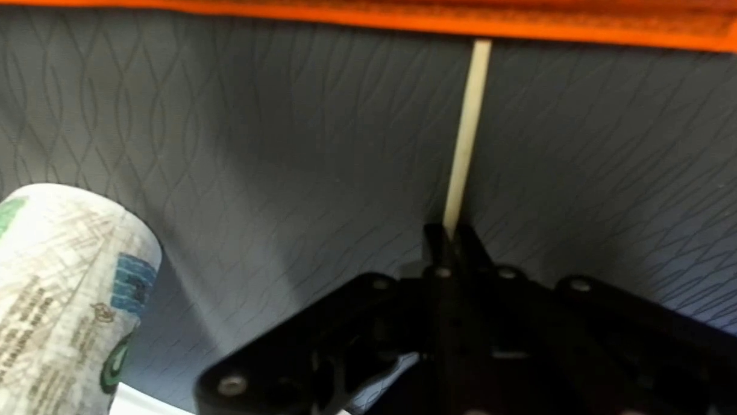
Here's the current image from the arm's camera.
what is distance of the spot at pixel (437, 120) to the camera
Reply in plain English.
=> 13.4 cm.
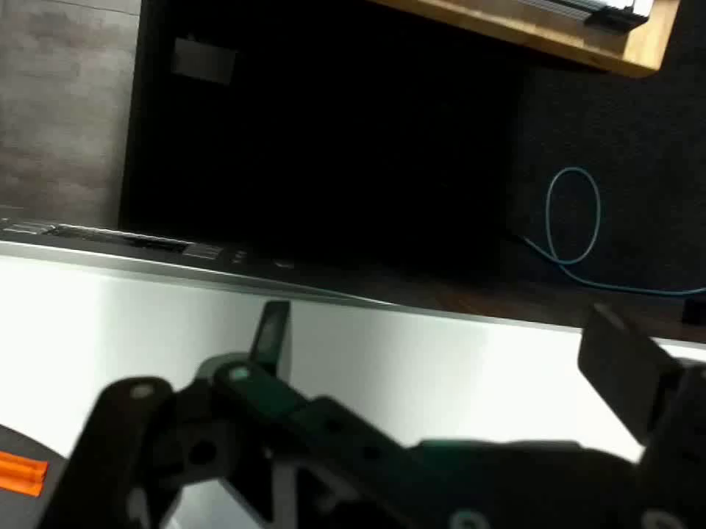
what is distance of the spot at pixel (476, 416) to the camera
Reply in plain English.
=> 41.3 cm.
